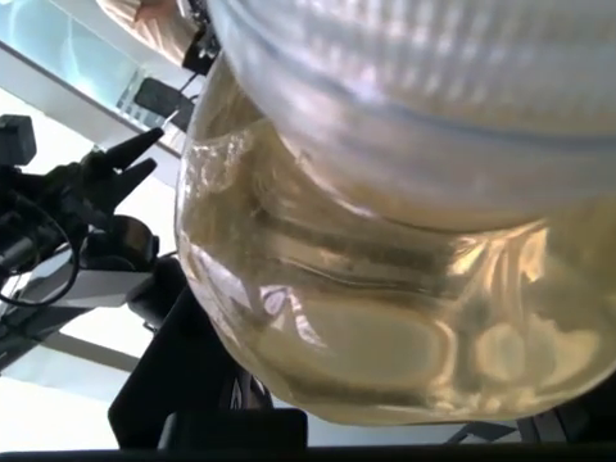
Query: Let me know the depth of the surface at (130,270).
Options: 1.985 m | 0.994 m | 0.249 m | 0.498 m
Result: 0.498 m
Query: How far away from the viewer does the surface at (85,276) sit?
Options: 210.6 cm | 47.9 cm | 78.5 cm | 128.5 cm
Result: 47.9 cm
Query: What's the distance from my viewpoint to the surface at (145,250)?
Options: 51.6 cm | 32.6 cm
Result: 51.6 cm
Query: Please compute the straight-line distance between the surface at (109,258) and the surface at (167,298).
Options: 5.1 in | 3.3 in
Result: 3.3 in
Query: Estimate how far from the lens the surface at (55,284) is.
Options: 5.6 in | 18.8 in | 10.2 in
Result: 18.8 in
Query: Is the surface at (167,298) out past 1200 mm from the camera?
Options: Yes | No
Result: No
